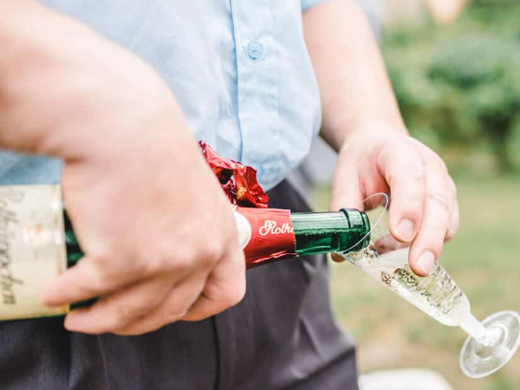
Which is nearer to us in this shot, the glass foot at (493, 344) or the red foil wrapper at (236, 179)? It's the red foil wrapper.
How much length does the glass foot at (493, 344) have? It comes to about 5.8 cm.
